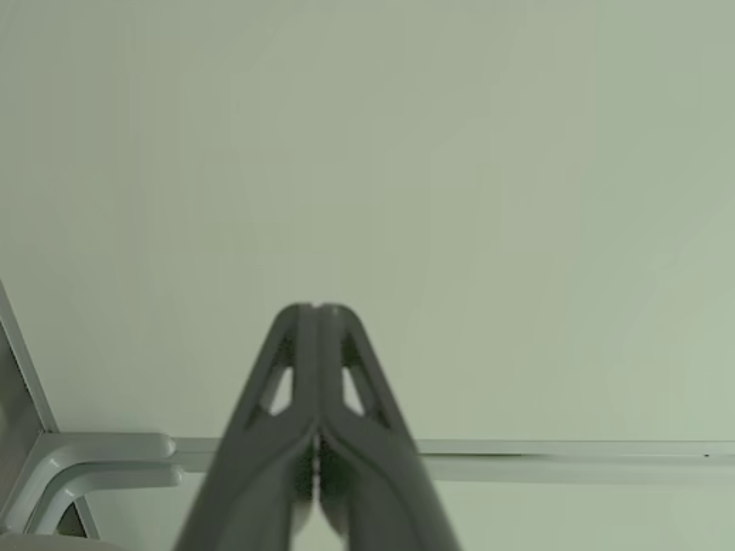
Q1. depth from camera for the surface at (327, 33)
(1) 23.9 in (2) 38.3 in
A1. 1

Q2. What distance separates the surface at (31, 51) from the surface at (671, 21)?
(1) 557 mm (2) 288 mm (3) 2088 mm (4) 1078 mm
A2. 1

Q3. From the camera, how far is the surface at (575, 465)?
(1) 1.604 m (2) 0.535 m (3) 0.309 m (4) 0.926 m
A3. 4

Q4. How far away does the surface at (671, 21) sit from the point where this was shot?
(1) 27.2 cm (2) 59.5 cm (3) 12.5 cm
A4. 2

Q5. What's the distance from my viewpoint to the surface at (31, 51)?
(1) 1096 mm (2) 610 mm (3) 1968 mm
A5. 2

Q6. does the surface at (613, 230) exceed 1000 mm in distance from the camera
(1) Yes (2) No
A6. 2

